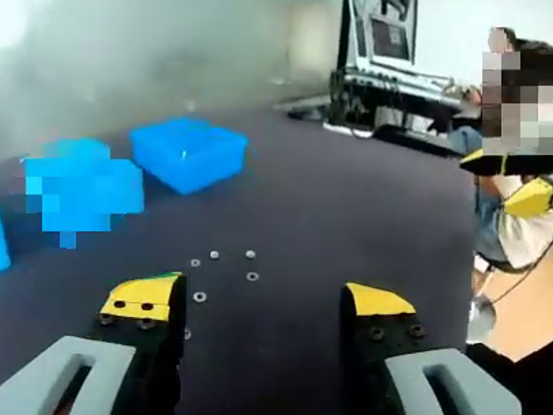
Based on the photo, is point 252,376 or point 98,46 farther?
point 98,46

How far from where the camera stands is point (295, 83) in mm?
1121

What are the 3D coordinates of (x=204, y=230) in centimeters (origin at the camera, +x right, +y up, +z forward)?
(-7.4, -2.5, 29.2)

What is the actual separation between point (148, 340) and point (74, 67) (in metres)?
0.607

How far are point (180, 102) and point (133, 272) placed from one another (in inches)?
23.64

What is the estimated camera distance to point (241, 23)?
74.8cm

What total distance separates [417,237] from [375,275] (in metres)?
0.091

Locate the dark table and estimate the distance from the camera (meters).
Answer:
(336,210), 0.348 meters

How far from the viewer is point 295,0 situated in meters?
0.897

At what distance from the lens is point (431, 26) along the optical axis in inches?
102.35

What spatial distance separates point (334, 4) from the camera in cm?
113.7

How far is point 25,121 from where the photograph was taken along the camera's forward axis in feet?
1.276

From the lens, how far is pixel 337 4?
1161 millimetres

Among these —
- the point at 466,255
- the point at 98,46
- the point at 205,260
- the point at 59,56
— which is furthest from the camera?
the point at 98,46

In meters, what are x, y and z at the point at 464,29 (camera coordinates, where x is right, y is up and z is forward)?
(2.222, 1.897, 2.318)

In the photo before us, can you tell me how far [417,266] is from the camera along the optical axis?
0.264 meters

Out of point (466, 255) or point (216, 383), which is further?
point (466, 255)

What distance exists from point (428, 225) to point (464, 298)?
0.411ft
